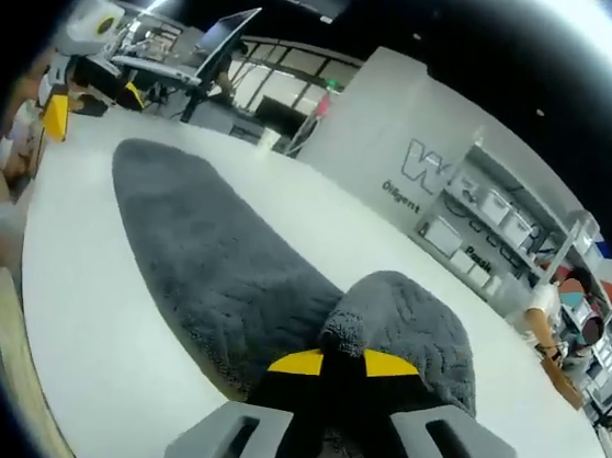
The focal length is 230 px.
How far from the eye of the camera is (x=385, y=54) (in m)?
2.323

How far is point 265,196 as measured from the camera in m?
0.403

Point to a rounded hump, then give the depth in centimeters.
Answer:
(411,322), 14.1 centimeters

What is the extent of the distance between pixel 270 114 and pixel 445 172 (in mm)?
2789

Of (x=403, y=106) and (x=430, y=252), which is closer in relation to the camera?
(x=430, y=252)

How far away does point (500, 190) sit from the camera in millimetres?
1993

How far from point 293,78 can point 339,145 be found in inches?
80.23

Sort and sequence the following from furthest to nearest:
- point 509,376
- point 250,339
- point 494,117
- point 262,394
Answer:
1. point 494,117
2. point 509,376
3. point 250,339
4. point 262,394

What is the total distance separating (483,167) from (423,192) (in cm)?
81.0

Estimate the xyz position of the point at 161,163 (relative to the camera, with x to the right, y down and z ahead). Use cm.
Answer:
(-18.9, -8.6, 25.1)

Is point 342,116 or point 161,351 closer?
point 161,351

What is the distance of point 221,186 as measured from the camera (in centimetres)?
30.3

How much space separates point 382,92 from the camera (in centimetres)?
246.2

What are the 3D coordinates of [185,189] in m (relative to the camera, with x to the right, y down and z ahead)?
(-0.140, -0.047, 0.241)

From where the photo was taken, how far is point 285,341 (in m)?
0.143

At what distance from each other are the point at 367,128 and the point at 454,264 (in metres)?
1.882

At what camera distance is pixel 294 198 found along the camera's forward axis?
48.9cm

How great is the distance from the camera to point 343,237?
0.448 metres
